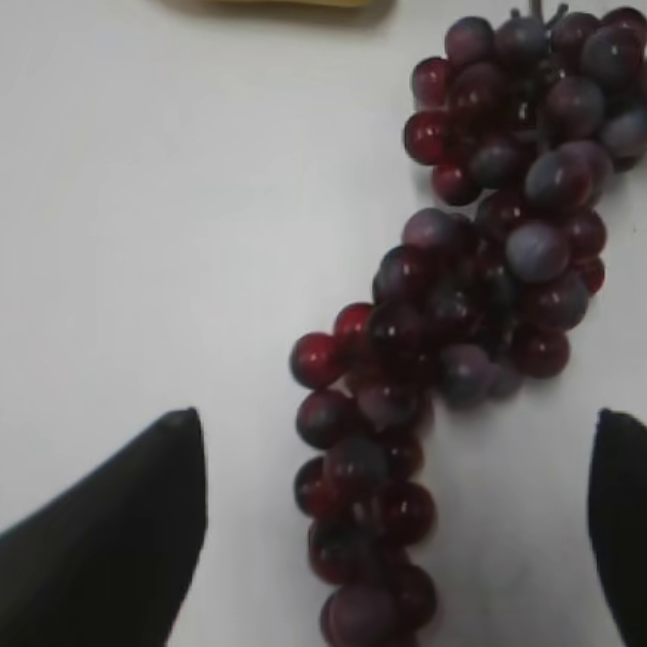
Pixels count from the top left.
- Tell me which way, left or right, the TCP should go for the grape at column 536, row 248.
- right
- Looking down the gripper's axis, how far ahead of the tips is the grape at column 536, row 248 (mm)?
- 123 mm
